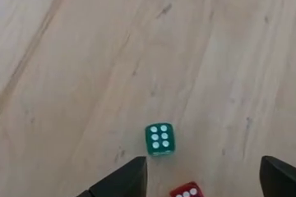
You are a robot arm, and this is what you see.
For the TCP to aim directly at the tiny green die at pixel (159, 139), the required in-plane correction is 1.9 centimeters left and 0.3 centimeters up.
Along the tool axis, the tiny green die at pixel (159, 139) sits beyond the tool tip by 2.3 centimeters.
